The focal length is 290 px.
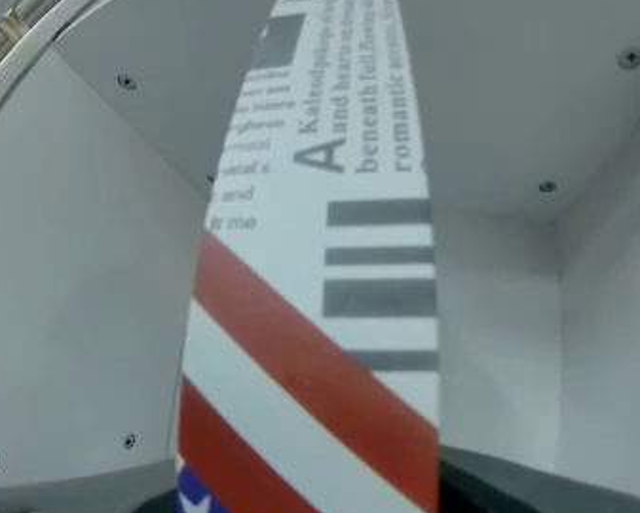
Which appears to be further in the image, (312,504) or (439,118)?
(439,118)

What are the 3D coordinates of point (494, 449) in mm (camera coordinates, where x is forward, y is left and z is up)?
(191, -152, -167)

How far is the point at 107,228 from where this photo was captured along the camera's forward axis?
0.710 ft

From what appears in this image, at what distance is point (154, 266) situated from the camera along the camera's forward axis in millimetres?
265

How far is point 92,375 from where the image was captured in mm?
191

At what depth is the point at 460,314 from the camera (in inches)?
9.50

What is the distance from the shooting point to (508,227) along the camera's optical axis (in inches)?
10.25

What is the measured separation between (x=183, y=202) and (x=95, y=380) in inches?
7.63

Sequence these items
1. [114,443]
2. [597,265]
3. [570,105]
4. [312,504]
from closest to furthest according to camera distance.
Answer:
1. [312,504]
2. [570,105]
3. [597,265]
4. [114,443]

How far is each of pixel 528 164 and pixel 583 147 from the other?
47mm

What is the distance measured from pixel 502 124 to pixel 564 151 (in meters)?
0.06

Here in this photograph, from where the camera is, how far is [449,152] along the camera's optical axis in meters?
0.21

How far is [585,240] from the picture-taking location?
193 mm

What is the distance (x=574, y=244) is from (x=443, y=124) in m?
0.17

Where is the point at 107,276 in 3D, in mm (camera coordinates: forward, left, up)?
(215, 180, -13)

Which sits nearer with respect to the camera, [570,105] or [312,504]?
[312,504]

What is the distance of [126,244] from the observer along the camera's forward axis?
235 mm
